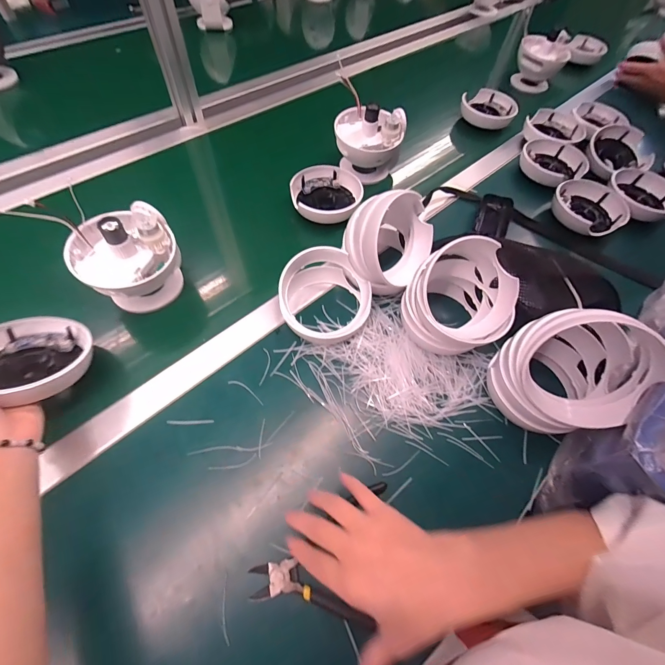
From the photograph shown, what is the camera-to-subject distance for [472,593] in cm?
22.2

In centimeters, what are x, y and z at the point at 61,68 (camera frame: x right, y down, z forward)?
(-64.5, -62.8, 78.5)

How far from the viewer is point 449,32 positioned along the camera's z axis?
1.118m

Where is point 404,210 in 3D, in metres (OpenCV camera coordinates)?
(0.100, -0.170, 0.458)

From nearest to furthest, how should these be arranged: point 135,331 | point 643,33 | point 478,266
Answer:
point 478,266 → point 135,331 → point 643,33

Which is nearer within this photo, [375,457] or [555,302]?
[375,457]

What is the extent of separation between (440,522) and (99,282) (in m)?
0.455

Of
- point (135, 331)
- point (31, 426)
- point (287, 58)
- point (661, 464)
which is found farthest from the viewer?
point (287, 58)

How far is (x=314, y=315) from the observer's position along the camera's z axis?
0.450 metres

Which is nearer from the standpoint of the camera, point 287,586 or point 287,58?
point 287,586

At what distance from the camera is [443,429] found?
0.385 meters

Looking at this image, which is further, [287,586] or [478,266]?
[478,266]

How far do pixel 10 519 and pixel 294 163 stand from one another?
0.681 meters

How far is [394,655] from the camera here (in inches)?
9.09

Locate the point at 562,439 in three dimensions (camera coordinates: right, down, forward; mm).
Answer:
(268, 125, 385)

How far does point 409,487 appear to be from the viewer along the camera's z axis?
0.350 m

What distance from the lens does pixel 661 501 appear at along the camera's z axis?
265mm

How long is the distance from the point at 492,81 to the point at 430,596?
1941 millimetres

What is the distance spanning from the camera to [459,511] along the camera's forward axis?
0.340 m

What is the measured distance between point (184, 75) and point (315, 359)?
60.0cm

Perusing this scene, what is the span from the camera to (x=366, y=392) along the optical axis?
39.9cm

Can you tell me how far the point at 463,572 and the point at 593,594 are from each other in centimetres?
9.9

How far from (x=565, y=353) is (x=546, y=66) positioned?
80.3cm
